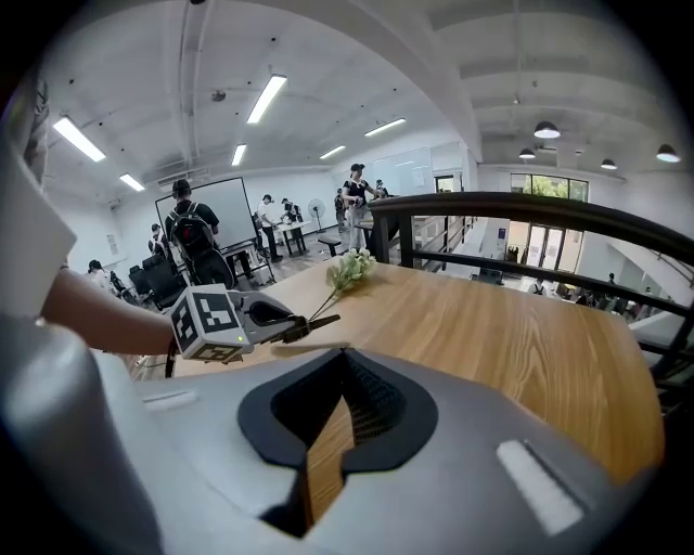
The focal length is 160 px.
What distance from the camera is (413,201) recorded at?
59.1 centimetres

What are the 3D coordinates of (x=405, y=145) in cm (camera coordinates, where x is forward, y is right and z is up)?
(429.5, 190.6, 402.7)

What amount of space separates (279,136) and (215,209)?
4.32 metres

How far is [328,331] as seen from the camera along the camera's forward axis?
1.297 ft

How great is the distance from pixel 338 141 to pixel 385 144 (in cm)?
200.3

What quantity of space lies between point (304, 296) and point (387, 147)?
612.2 centimetres

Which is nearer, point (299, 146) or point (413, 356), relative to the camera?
point (413, 356)

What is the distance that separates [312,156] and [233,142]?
3.12m

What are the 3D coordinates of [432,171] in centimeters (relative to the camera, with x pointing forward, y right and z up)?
(417.7, 263.5, 304.1)

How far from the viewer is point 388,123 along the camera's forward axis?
328.6 cm

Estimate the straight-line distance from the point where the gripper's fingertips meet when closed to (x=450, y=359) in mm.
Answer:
273

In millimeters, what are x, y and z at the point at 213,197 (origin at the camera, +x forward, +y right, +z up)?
(1747, -1782, 1003)

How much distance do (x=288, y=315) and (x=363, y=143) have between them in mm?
6770

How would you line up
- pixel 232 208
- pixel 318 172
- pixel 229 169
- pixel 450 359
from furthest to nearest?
1. pixel 318 172
2. pixel 229 169
3. pixel 232 208
4. pixel 450 359

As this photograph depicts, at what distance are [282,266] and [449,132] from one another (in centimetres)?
585.2

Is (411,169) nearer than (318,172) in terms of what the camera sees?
Yes

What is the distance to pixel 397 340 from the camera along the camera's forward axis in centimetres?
32.6

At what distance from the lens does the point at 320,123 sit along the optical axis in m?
4.06

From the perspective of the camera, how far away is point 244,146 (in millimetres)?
2894

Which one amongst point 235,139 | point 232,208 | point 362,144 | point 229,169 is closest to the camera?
point 232,208

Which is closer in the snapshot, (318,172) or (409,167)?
(409,167)

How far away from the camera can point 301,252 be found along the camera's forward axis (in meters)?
4.49

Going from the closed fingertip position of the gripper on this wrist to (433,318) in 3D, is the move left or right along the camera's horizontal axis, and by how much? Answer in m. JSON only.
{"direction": "right", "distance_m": 0.221}

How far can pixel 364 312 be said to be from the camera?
0.44 m

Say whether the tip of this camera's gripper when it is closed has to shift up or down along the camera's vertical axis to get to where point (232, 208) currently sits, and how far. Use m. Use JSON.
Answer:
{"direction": "up", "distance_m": 0.946}

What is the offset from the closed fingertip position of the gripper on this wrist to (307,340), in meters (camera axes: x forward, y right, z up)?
(0.270, -0.085, -0.115)

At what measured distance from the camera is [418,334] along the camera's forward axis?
330 mm
